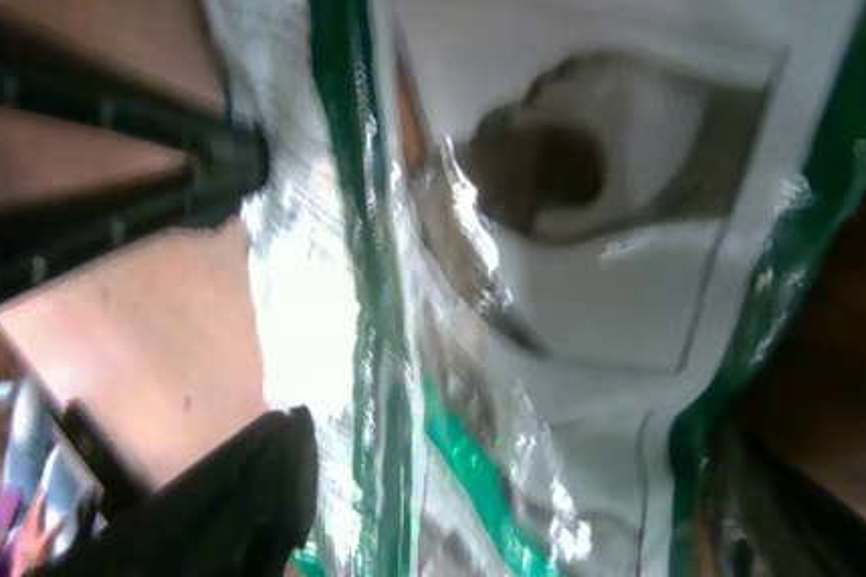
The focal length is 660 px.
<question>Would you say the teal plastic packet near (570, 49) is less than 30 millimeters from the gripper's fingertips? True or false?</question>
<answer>False.</answer>
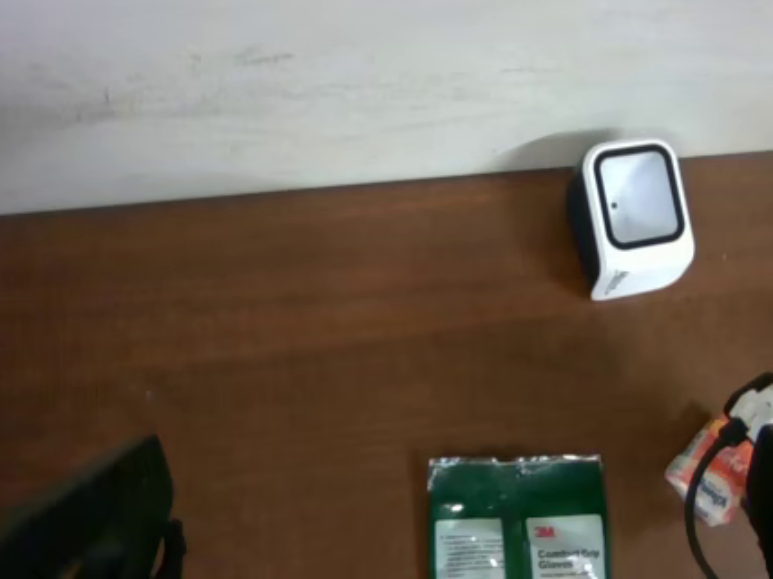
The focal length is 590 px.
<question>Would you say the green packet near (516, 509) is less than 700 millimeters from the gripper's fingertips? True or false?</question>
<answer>True.</answer>
